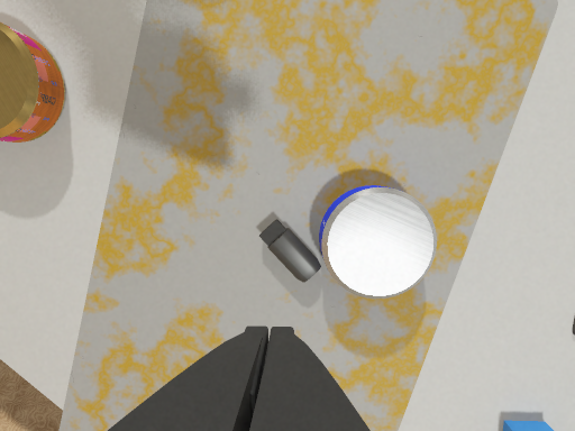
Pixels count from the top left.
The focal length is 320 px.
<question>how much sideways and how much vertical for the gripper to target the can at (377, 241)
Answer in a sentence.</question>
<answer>Before approaching the can at (377, 241), the arm must first move 6.6cm to the right and 0.6cm up.</answer>
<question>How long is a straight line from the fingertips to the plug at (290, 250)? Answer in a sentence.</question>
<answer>The plug at (290, 250) lies roughly 14.7cm from the fingertips.</answer>
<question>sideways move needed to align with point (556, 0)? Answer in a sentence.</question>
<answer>Taken left-right from the claw, point (556, 0) is located 19.9cm to the right.</answer>
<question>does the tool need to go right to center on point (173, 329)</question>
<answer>No.</answer>
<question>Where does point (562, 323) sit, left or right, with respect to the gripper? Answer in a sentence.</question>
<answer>Aligning the TCP with point (562, 323) requires a shift to the right.</answer>
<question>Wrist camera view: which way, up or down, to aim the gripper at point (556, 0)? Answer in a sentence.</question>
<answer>In the wrist camera frame, the gripper points at point (556, 0) by going up.</answer>
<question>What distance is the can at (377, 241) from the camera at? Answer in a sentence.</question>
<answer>The camera sees the can at (377, 241) at a depth of 23.5cm.</answer>
